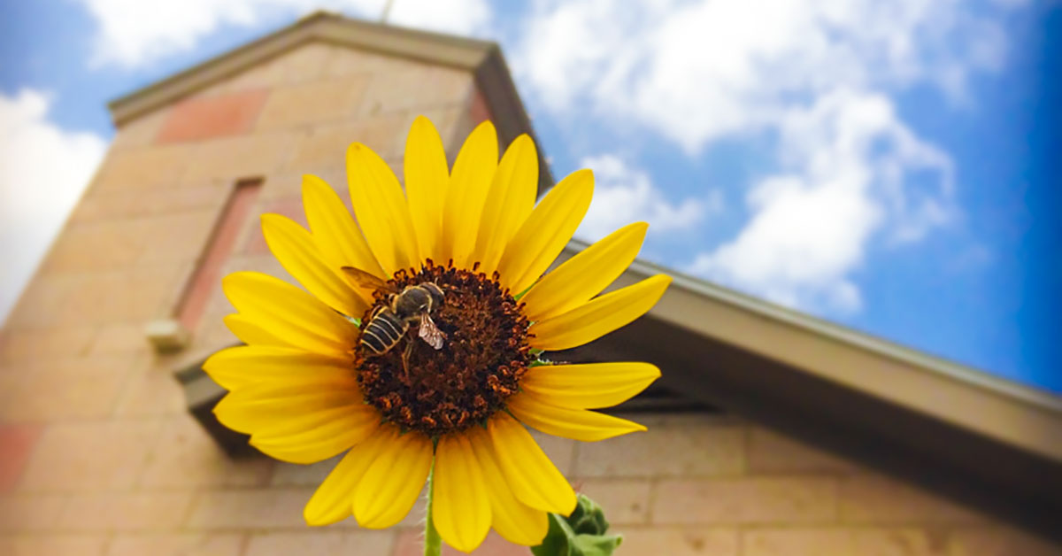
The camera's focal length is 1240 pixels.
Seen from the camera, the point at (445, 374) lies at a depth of 21.4 cm.
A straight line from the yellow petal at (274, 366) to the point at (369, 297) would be 2.8 cm long.
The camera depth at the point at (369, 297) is 22.2 cm.
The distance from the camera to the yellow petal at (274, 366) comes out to 19.9 cm.
